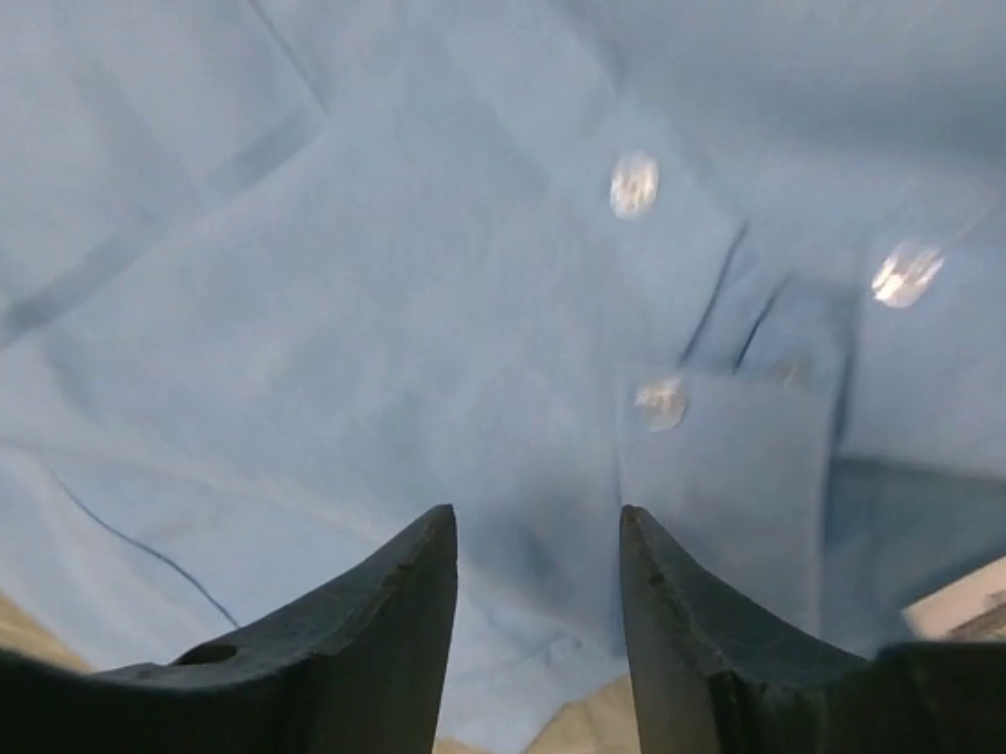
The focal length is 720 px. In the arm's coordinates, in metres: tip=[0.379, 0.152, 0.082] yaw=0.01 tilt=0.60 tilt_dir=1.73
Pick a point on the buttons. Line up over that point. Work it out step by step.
Buttons: pixel (636, 183)
Spot straight below the gripper: (563, 443)
Offset right in the picture ≈ 0.019 m
Offset up in the picture ≈ 0.070 m
Picture right, in the arm's axes = (cos(yaw), sin(yaw)) = (cos(0.01), sin(0.01)) = (1.000, 0.010)
Picture up, in the arm's axes = (-sin(yaw), cos(yaw)) = (-0.010, 1.000)
Move = offset right × picture right + offset up × picture up = 0.019 × (1.000, 0.010) + 0.070 × (-0.010, 1.000) = (0.018, 0.070) m
Target = tip + move = (0.379, 0.152) + (0.018, 0.070) = (0.397, 0.222) m
Distance to move = √(0.018² + 0.070²) = 0.072 m
Lined up already (within 0.02 m)? 0.072 ≥ 0.02, so no
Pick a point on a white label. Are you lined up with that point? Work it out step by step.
White label: pixel (994, 603)
Spot straight below the gripper: (563, 443)
Offset right in the picture ≈ 0.118 m
Offset up in the picture ≈ -0.038 m
Picture right, in the arm's axes = (cos(yaw), sin(yaw)) = (cos(0.01), sin(0.01)) = (1.000, 0.010)
Picture up, in the arm's axes = (-sin(yaw), cos(yaw)) = (-0.010, 1.000)
Move = offset right × picture right + offset up × picture up = 0.118 × (1.000, 0.010) + (-0.038) × (-0.010, 1.000) = (0.118, -0.037) m
Target = tip + move = (0.379, 0.152) + (0.118, -0.037) = (0.497, 0.115) m
Distance to move = √(0.118² + (-0.037)²) = 0.124 m
Lined up (within 0.02 m)? 0.124 ≥ 0.02, so no
